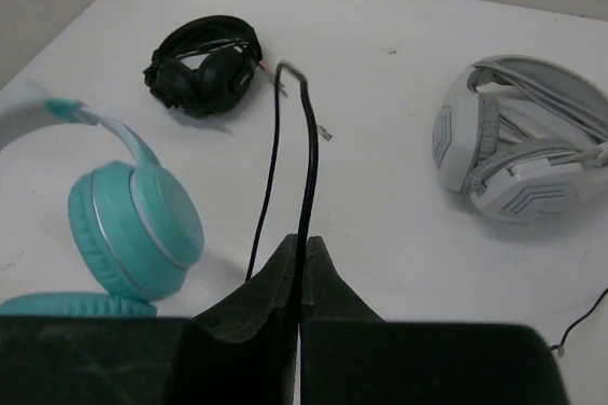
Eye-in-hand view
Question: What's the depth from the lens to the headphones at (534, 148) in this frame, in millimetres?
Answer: Around 373 millimetres

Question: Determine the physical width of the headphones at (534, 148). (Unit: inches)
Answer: Around 7 inches

